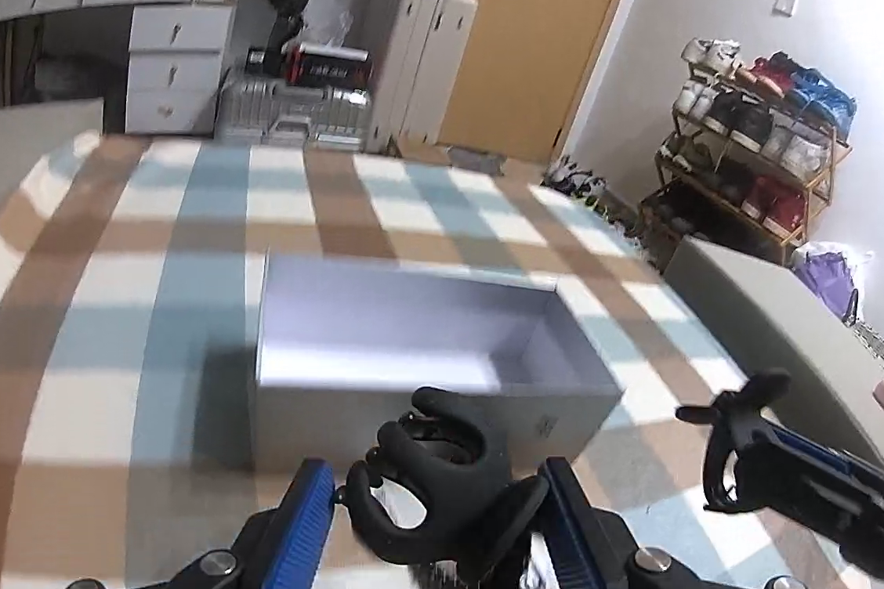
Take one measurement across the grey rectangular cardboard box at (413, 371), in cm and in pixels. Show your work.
Real span ≈ 20.2 cm
Endpoints: (256, 362), (616, 383)
Apparent span = √((616 - 256)² + (383 - 362)²) = 361 px
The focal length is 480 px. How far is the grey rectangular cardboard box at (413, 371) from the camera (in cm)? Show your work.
Distance from the camera = focal length · real span / apparent span = 480 · 20.2 / 361 = 26.9 cm
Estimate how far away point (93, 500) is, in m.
0.17
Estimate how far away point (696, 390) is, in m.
0.38
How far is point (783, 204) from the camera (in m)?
1.16
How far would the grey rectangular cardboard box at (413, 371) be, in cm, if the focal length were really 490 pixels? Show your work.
Distance from the camera = focal length · real span / apparent span = 490 · 20.2 / 361 = 27.4 cm
